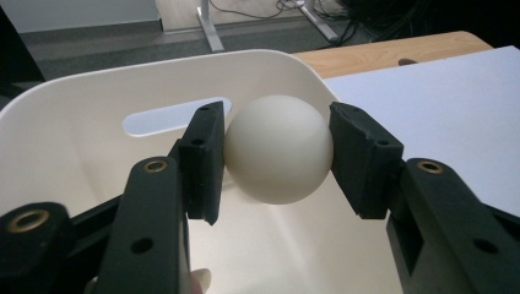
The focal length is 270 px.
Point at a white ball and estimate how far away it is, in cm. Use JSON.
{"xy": [279, 137], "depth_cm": 10.0}
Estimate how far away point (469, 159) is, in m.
0.35
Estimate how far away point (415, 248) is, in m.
0.07
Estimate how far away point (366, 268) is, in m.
0.18
